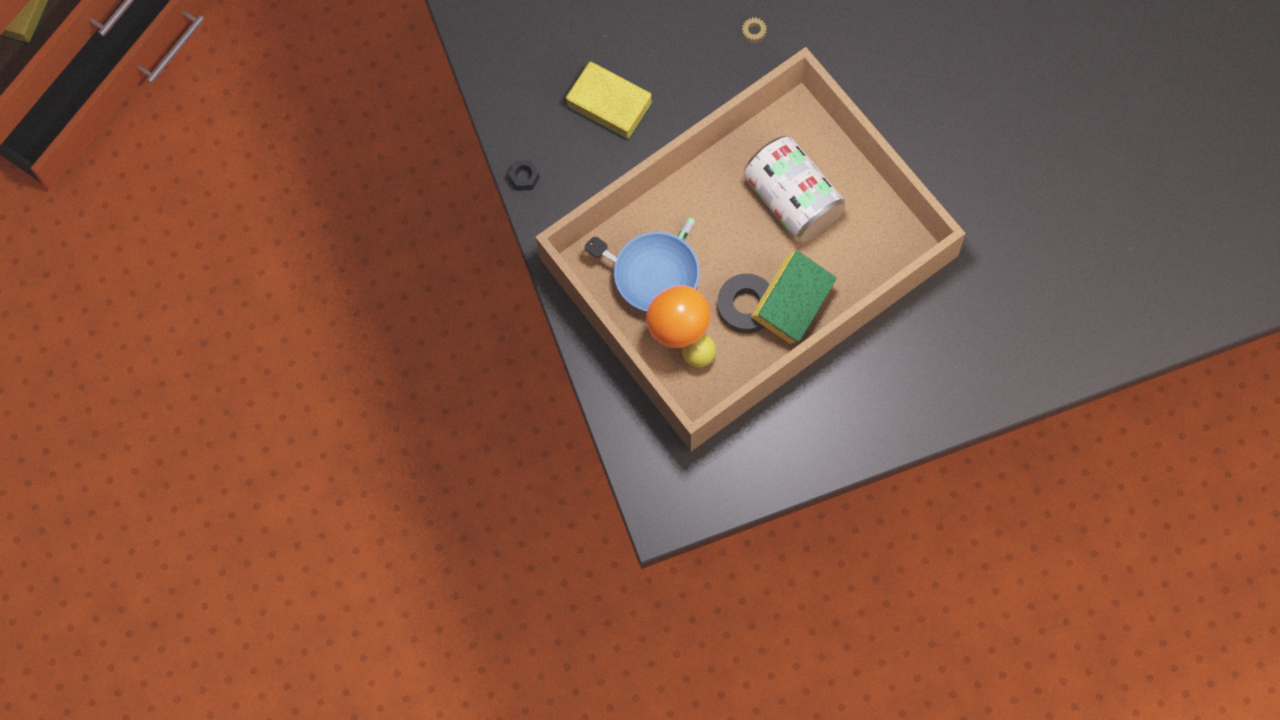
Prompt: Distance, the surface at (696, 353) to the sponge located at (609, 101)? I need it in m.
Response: About 0.34 m.

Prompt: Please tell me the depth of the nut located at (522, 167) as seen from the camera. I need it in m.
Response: About 2.63 m.

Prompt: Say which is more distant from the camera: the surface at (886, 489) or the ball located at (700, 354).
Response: The surface at (886, 489).

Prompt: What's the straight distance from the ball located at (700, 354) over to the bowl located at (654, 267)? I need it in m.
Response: About 0.14 m.

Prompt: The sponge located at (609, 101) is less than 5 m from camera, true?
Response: Yes.

